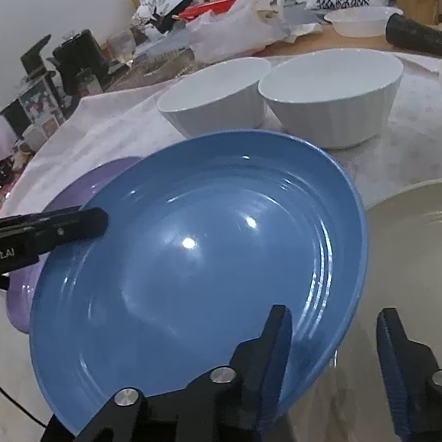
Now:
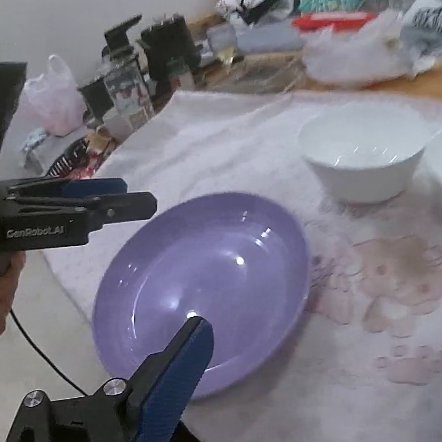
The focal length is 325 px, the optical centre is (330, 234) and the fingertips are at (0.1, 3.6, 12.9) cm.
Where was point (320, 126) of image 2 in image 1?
[183, 89]
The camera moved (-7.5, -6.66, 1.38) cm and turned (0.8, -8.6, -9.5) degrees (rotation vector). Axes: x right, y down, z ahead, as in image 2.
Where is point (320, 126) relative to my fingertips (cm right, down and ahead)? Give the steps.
In image 1: (183, 89)
Lens distortion: too large to triangulate
Estimated depth ≈ 31.1 cm
Right of the camera ≈ -1.0 cm
Down from the camera ≈ -10.8 cm
Offset = (right, down, depth) - fingertips = (-1.0, -10.8, 31.1) - (0.1, 3.6, 12.9) = (-1.1, -14.4, 18.2) cm
Between the fingers? no
